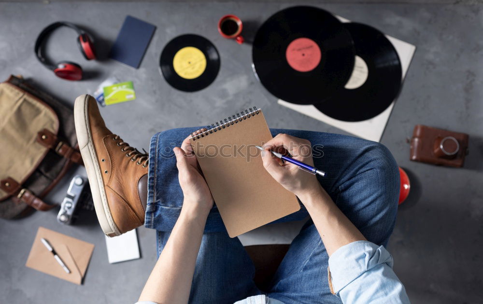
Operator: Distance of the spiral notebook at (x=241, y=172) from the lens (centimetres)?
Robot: Maybe 76.2 cm.
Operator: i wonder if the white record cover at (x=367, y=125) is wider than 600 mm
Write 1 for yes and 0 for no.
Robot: 0
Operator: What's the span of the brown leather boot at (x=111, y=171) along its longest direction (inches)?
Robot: It comes to about 12.9 in.
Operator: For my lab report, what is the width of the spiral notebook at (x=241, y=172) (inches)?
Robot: It's about 4.7 in across.
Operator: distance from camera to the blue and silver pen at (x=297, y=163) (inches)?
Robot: Approximately 27.5 in.
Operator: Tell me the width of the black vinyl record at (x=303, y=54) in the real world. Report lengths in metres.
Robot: Around 0.289 m across.
